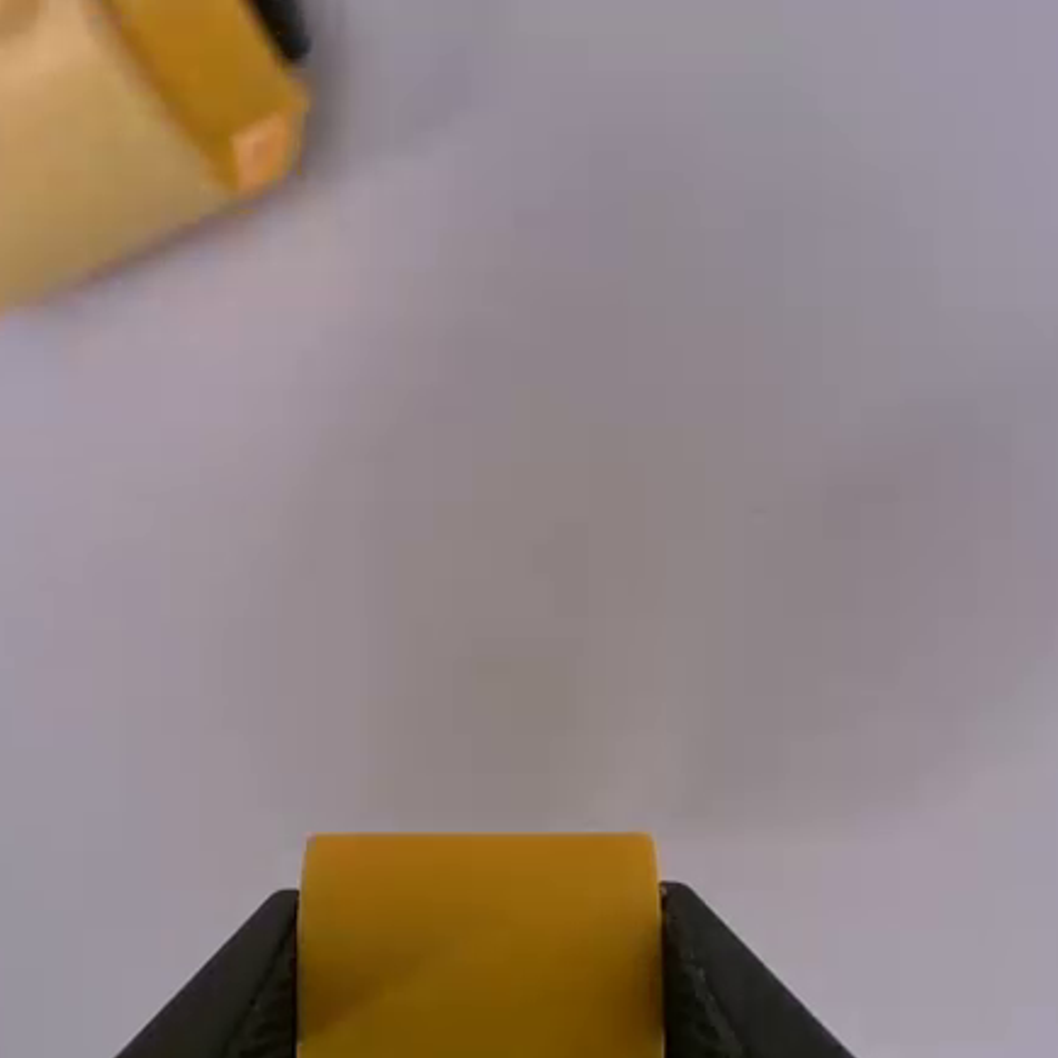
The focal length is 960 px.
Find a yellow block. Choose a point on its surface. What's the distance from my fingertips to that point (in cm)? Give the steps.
Where the fingertips would meet: at (481, 939), depth ≈ 9.5 cm
Yellow block: at (480, 969), depth ≈ 8.2 cm
Forward = object depth − fingertip depth = 8.2 − 9.5 = -1.3 cm
Right of the fingertips ≈ 0.0 cm
Down from the fingertips ≈ -0.2 cm
Total distance = √(forward² + right² + down²) = √((-1.3)² + 0.0² + (-0.2)²) = 1.3 cm
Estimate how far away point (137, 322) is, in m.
0.134
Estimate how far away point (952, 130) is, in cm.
12.4
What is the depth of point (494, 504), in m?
0.145
